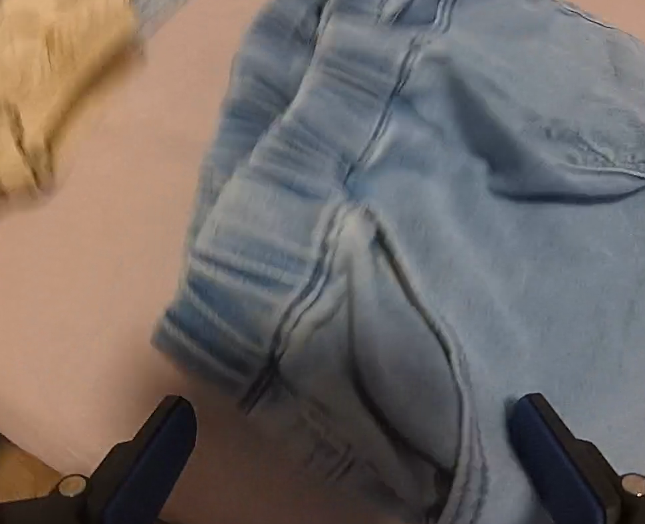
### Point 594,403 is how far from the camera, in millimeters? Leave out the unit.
104

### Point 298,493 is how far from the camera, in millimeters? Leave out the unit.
100

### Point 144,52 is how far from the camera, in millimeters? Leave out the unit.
197

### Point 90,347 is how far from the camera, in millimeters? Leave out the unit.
121

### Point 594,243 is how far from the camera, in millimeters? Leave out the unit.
126

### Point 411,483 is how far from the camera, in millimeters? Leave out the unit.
89

